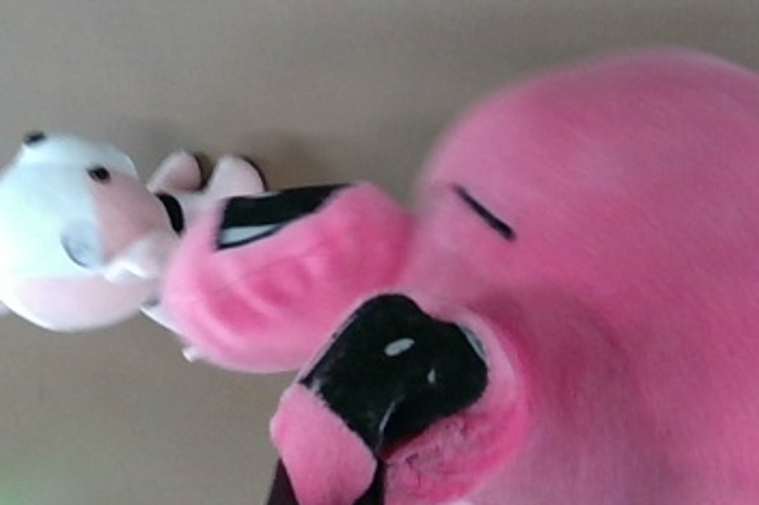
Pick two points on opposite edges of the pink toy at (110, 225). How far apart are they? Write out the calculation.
Actual size ≈ 10.0 cm
Opposite edges: (97, 326), (120, 151)
Size in the image = √((120 − 97)² + (326 − 151)²) = 177 px
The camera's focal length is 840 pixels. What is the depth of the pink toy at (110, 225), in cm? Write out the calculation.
Depth = focal length × actual size / size in the image = 840 × 10.0 / 177 = 47.5 cm
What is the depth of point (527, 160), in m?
0.205
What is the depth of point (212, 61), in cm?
55.6
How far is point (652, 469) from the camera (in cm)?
18.3
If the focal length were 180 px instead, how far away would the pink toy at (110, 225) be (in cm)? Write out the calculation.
Depth = focal length × actual size / size in the image = 180 × 10.0 / 177 = 10.2 cm
